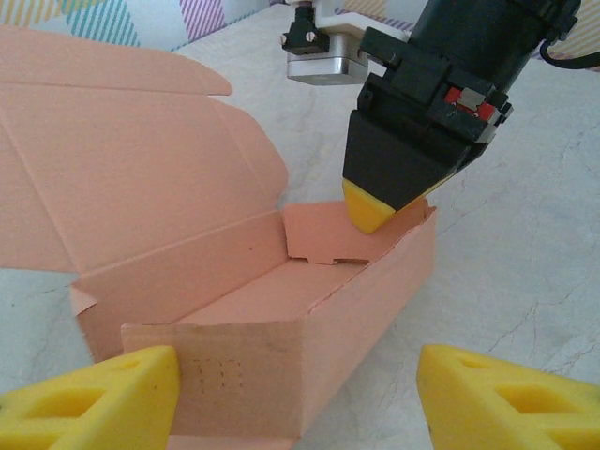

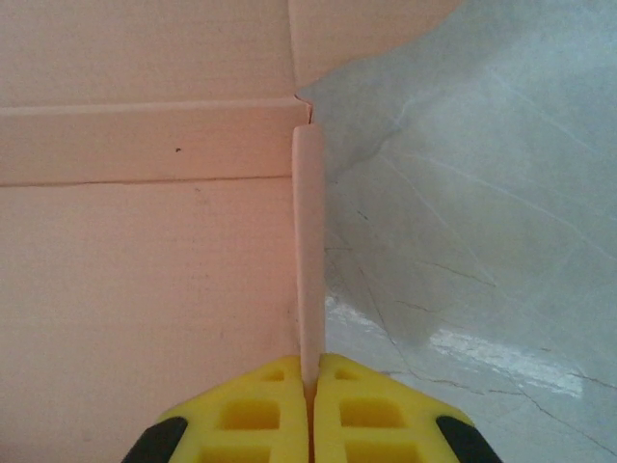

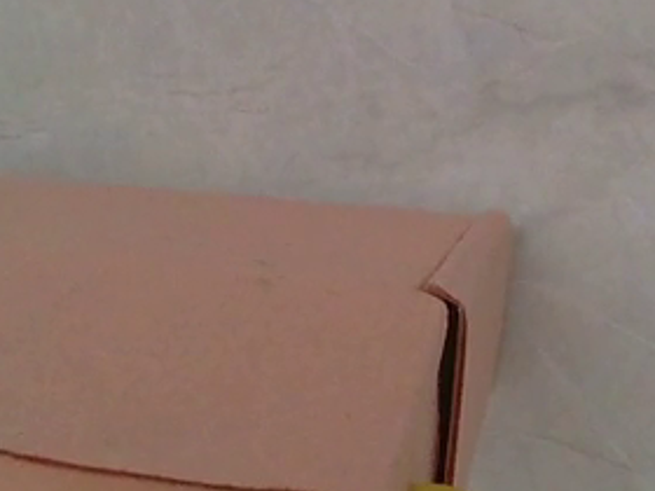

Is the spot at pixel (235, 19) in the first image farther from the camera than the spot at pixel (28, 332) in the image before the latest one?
yes
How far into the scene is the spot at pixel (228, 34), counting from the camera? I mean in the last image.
approx. 244 mm
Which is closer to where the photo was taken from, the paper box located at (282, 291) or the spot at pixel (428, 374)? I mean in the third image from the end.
the spot at pixel (428, 374)
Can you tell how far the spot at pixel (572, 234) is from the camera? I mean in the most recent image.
approx. 211 mm
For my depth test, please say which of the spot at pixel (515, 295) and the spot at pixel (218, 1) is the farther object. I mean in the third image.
the spot at pixel (218, 1)
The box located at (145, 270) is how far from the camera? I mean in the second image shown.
approx. 125 mm
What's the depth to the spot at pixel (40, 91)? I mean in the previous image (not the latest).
approx. 103 mm
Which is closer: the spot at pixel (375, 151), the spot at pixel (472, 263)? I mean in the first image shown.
the spot at pixel (375, 151)
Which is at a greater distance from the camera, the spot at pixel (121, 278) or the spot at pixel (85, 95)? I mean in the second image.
the spot at pixel (121, 278)
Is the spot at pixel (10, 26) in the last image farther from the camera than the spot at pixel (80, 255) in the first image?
yes
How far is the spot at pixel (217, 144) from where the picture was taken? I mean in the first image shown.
approx. 251 mm
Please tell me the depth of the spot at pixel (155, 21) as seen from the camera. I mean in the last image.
approx. 252 mm
